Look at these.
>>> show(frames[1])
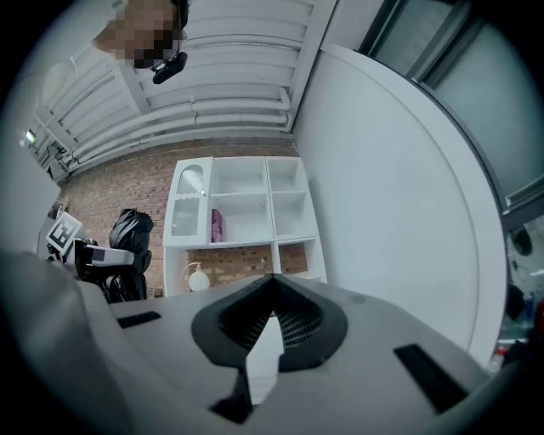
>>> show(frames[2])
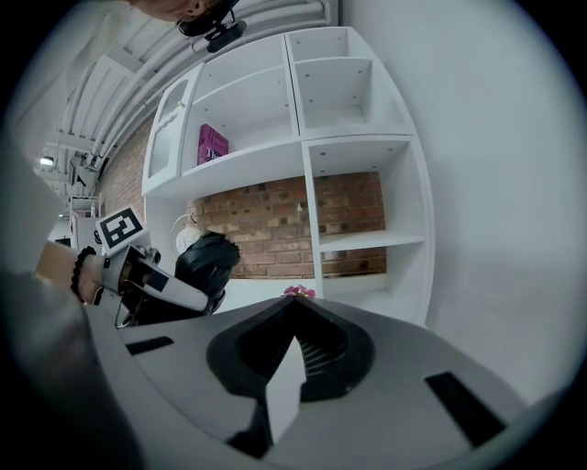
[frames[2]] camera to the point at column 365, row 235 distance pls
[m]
0.403m
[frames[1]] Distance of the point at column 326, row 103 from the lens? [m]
0.814m
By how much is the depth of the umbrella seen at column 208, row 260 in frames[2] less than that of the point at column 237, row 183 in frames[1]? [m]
0.951m
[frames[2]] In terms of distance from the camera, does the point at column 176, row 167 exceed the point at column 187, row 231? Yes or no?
no
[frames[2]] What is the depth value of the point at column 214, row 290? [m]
0.177m
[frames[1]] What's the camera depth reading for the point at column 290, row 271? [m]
1.029m
